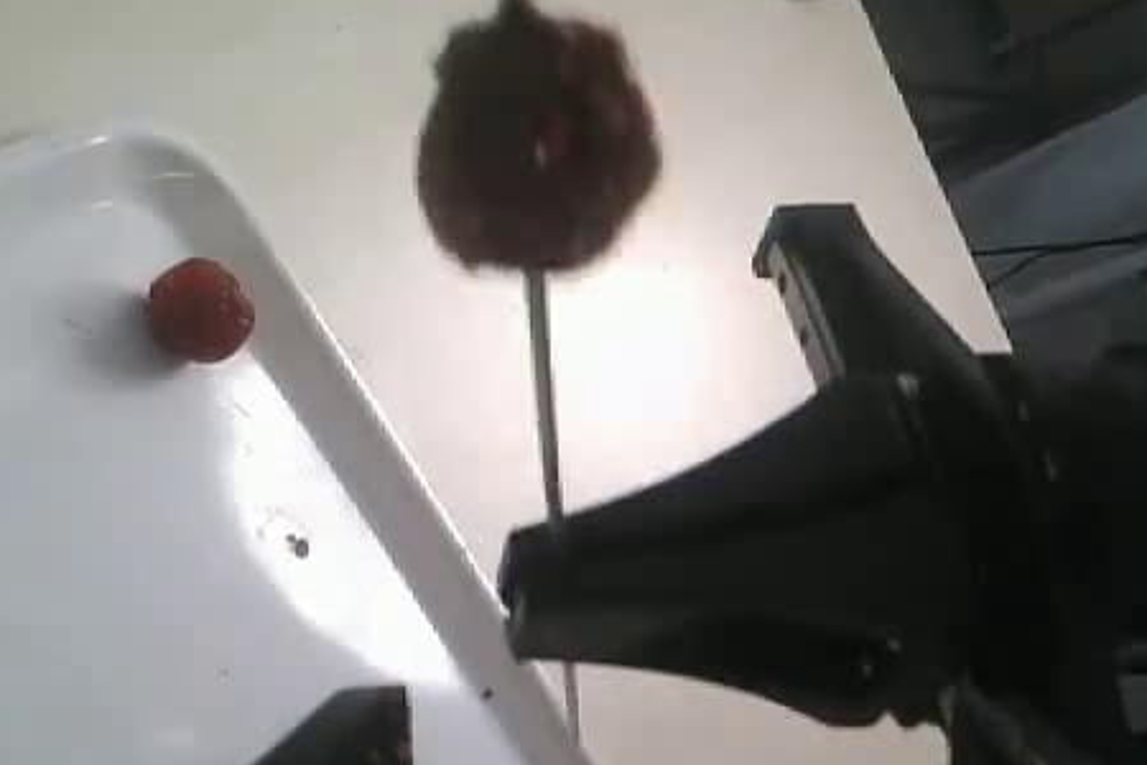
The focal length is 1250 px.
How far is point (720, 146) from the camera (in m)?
0.616
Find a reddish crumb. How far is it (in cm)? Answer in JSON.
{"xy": [200, 312], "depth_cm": 30.6}
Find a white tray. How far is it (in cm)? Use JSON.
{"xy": [103, 628], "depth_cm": 28.0}
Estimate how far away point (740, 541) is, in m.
0.169
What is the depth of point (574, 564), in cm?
16.6
